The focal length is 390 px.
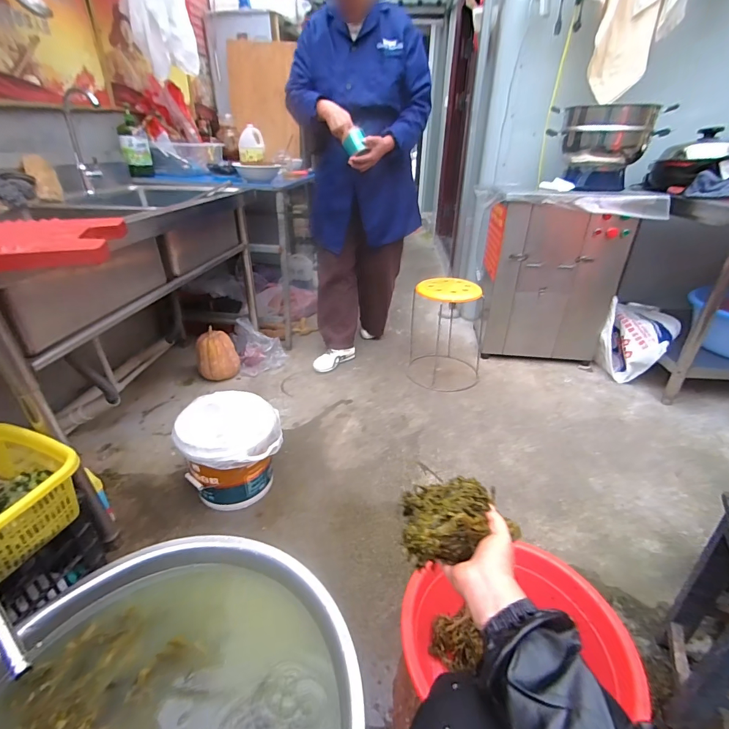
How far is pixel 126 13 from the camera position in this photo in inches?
56.71

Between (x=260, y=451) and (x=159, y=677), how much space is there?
492 mm

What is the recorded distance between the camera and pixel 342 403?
156.4 centimetres

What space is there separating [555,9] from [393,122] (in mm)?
886

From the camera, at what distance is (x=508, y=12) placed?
1.720m

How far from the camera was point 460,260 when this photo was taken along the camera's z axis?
221.2 centimetres

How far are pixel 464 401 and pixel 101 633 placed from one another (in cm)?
129.2

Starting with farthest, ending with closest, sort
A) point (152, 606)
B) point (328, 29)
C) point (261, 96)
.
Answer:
point (261, 96) > point (328, 29) > point (152, 606)

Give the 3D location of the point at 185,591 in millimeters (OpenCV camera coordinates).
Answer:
(-381, 484, 824)

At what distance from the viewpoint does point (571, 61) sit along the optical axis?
5.429 ft

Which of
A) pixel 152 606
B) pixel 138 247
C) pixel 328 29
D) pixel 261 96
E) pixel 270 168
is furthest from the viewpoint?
pixel 261 96

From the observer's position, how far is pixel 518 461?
1.286 metres

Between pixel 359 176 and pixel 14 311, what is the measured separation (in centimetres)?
113.7

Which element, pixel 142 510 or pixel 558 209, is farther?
pixel 558 209

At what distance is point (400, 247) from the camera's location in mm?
1733

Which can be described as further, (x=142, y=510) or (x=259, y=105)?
(x=259, y=105)

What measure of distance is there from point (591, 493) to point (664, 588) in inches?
11.87

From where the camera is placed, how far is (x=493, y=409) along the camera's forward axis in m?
1.531

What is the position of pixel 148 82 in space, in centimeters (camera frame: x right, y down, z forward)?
(-94.5, -123.7, 169.6)

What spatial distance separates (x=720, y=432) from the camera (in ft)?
4.715

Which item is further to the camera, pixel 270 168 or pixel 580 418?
pixel 270 168

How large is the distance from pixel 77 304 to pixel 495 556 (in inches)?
37.45

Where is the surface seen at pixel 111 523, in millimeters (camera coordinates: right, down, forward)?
(-655, 411, 999)
